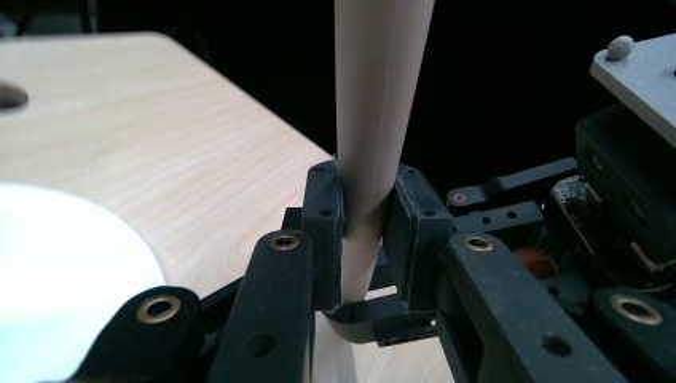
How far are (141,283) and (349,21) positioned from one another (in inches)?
9.26

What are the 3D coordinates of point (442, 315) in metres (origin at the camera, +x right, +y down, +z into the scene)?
(0.024, 0.028, 0.079)

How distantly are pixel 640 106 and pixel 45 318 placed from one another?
0.955 ft

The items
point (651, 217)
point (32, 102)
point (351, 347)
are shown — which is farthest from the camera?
point (32, 102)

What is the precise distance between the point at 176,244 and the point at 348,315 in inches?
7.78

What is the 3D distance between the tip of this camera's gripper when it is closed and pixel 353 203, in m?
0.01

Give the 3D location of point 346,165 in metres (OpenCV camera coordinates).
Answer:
(0.002, -0.007, 0.092)

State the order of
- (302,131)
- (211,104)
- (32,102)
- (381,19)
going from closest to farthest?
(381,19), (32,102), (211,104), (302,131)

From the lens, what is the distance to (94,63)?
0.40 m

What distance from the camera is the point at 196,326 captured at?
0.192 feet

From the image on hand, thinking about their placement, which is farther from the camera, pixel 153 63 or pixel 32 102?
pixel 153 63

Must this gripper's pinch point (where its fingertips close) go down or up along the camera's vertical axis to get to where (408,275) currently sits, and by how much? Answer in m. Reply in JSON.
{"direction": "down", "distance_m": 0.019}

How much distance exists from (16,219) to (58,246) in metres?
0.03

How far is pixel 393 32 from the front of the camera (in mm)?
65

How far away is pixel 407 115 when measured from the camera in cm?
8.3

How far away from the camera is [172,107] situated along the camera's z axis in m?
0.40

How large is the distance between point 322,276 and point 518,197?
0.339ft

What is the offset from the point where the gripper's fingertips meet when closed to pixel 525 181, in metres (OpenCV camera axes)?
(0.069, -0.006, 0.033)

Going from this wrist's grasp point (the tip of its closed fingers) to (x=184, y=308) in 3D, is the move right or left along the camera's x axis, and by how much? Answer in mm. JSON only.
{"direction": "left", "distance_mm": 36}

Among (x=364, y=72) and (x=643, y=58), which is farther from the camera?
(x=643, y=58)

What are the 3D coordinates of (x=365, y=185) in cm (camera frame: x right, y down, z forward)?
(0.8, -0.2, 9.3)

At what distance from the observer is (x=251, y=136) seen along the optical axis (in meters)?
0.43

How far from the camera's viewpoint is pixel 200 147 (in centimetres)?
37.2

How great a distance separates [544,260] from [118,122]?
38.2 centimetres

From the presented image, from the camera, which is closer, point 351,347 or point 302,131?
point 351,347

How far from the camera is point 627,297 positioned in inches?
2.39

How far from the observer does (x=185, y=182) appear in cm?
32.8
